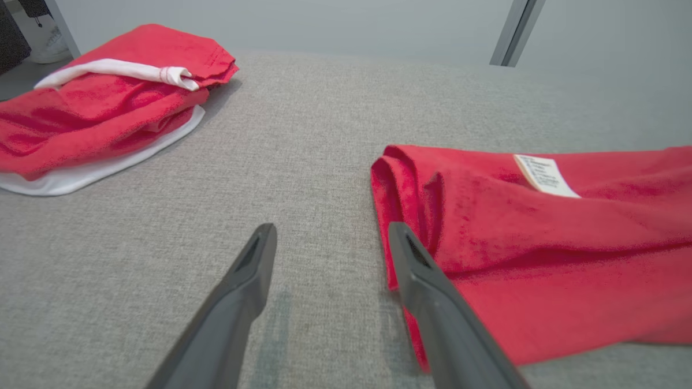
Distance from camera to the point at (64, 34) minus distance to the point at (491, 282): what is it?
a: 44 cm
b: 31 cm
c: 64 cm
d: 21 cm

a

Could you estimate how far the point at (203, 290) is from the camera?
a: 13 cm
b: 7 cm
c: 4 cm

a

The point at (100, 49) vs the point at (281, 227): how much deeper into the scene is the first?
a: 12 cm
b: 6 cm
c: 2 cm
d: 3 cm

b

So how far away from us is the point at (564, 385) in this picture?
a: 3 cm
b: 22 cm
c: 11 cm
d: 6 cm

c

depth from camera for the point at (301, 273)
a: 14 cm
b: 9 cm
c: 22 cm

a

